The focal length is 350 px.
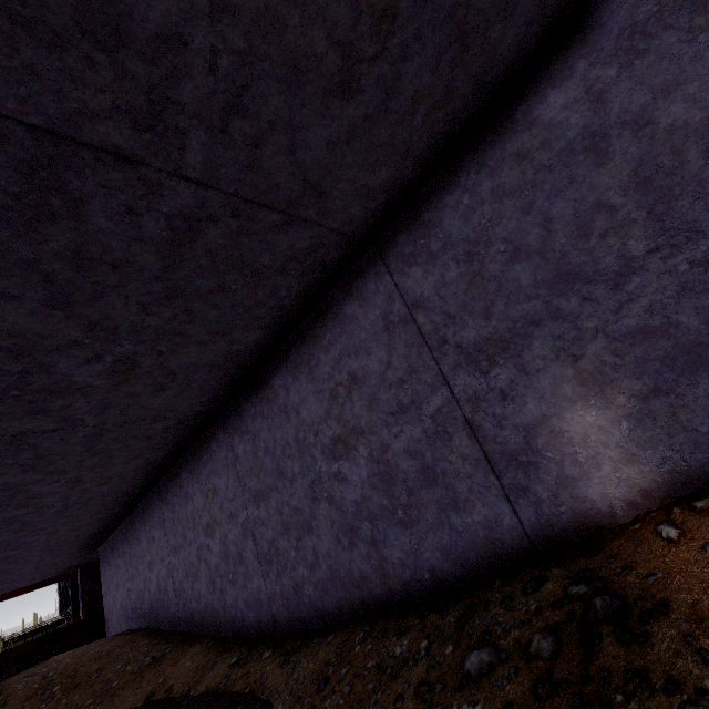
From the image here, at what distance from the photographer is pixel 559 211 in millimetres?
2404

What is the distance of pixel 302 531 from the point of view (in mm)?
4395

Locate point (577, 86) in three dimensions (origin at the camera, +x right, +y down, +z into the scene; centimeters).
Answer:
(147, -176, 234)

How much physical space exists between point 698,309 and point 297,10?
2.62 meters

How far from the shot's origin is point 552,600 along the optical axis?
6.63ft

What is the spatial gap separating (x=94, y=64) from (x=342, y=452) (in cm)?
348

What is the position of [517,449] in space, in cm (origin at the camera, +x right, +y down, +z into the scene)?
(119, 69, 259)

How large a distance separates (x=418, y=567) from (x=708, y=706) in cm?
228

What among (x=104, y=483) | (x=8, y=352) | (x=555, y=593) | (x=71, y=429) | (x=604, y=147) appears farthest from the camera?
(x=104, y=483)

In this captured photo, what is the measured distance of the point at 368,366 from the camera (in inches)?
143

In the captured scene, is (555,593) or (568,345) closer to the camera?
(555,593)

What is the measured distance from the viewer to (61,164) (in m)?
1.97

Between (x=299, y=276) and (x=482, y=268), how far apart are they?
177 cm

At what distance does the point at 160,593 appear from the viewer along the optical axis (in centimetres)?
820

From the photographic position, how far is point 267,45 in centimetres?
185

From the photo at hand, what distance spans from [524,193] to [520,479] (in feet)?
6.80

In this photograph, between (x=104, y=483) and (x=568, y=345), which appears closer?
(x=568, y=345)

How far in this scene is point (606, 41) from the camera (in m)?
2.23

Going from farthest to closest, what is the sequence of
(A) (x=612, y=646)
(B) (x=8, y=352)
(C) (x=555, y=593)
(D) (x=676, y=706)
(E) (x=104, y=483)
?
(E) (x=104, y=483), (B) (x=8, y=352), (C) (x=555, y=593), (A) (x=612, y=646), (D) (x=676, y=706)

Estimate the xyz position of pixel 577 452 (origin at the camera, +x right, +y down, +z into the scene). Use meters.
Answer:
(1.46, 0.64, 2.32)

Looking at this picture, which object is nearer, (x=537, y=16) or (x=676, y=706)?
(x=676, y=706)

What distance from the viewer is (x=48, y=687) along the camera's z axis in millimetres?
6984

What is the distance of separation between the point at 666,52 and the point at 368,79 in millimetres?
1706
